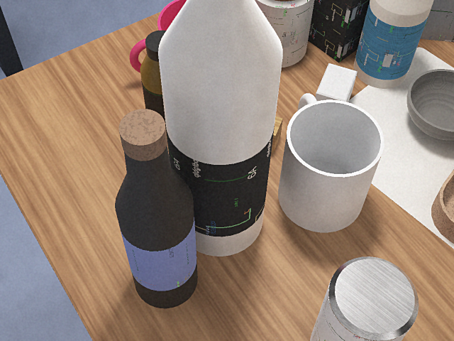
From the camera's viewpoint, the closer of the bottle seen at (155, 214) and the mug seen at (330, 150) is the bottle.
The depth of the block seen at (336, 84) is 683 mm.
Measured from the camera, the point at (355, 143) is 619 mm away.
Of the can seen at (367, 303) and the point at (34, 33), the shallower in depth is the can seen at (367, 303).
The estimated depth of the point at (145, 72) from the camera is 614 mm.
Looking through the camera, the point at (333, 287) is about 458 mm away.
